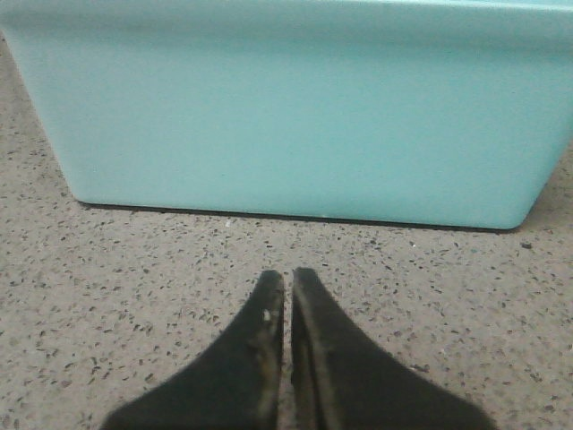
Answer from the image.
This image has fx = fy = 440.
camera-to-point at (517, 385) distance: 15.2 centimeters
the point at (289, 286) → the point at (260, 383) length: 4.0 centimeters
farther item, the point at (260, 383) vs the point at (516, 72): the point at (516, 72)
the point at (315, 224) vs the point at (289, 286) farther: the point at (315, 224)
spatial distance the point at (315, 224) to the point at (194, 28): 10.6 centimeters
straight-line distance the point at (516, 72) to the point at (517, 385): 10.9 centimeters
the point at (300, 221) or the point at (194, 28) in front: the point at (194, 28)
